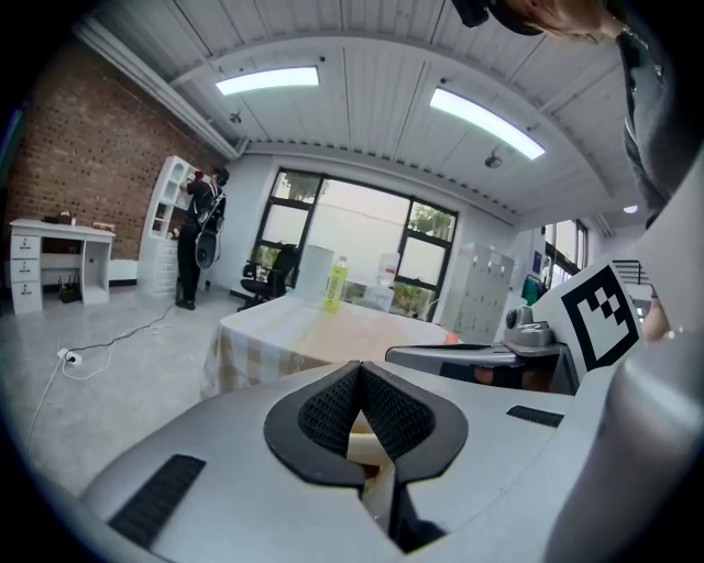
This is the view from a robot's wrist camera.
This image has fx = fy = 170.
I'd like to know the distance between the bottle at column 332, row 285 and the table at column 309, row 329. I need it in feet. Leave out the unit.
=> 0.8
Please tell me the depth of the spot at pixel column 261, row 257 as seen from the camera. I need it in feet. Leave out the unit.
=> 9.5
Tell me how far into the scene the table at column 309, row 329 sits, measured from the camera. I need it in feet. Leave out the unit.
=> 1.3
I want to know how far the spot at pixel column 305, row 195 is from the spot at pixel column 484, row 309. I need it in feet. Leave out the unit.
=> 11.8
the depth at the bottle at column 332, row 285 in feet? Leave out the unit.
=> 2.0
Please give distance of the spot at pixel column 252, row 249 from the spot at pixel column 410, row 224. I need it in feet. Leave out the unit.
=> 9.6
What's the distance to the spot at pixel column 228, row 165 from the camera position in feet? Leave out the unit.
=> 8.0
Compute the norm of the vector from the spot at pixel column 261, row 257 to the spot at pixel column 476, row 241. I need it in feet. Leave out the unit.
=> 13.1
